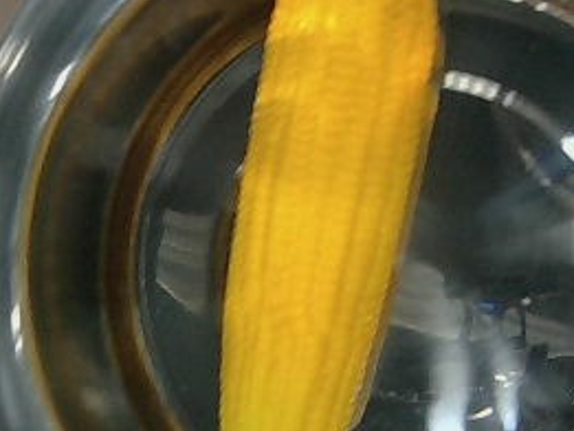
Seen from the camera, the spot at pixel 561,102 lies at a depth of 12.9 in.
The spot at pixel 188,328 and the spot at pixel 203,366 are 0.5 in apart.
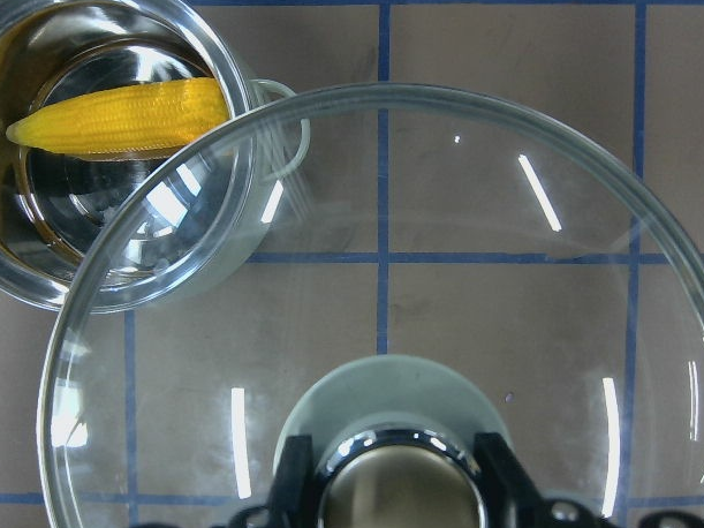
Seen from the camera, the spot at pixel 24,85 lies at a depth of 16.9 in.
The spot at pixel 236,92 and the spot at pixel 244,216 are 4.2 in apart.
